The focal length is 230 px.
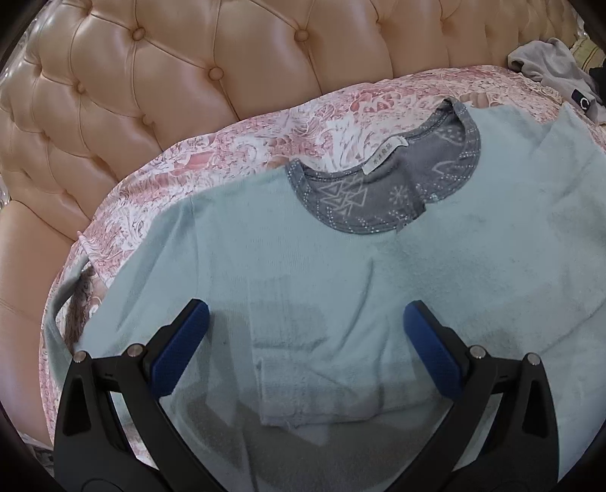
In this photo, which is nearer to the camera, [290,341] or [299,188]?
[290,341]

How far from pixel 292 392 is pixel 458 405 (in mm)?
75

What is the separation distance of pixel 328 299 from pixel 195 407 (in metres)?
0.097

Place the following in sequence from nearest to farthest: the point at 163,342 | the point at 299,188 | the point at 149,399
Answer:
1. the point at 149,399
2. the point at 163,342
3. the point at 299,188

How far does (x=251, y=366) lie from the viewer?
0.342 ft

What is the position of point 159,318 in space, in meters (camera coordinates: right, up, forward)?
(-0.094, -0.046, 0.126)

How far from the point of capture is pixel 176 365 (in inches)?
2.93

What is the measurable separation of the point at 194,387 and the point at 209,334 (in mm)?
32

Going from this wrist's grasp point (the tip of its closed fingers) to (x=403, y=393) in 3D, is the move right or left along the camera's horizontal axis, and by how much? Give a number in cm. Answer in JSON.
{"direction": "right", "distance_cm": 4.6}

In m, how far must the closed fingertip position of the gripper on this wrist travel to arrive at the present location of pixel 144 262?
0.125

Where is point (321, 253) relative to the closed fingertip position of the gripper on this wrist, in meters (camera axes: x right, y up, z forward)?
(0.010, 0.032, 0.001)

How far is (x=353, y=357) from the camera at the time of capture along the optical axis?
0.099 m

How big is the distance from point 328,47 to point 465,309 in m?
0.313

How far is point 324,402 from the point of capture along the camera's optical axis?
0.091 meters

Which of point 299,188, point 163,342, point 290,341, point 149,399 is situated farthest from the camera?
point 299,188

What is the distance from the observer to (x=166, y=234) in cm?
15.5

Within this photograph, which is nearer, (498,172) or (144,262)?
(498,172)

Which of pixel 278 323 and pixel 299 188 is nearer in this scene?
pixel 278 323

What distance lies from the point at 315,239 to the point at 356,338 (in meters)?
0.061

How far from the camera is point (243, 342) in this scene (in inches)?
4.40

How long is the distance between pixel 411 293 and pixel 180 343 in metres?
0.110

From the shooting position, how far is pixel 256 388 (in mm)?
100

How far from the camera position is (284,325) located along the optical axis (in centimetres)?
11.3

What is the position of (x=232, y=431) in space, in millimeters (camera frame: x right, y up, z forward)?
(-38, -99, 93)

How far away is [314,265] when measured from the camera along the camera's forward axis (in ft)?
0.423

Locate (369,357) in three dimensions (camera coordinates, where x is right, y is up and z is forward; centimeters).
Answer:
(3.1, -5.1, 9.8)

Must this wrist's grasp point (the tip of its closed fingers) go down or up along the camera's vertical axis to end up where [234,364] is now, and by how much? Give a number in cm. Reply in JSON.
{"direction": "down", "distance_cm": 2.5}
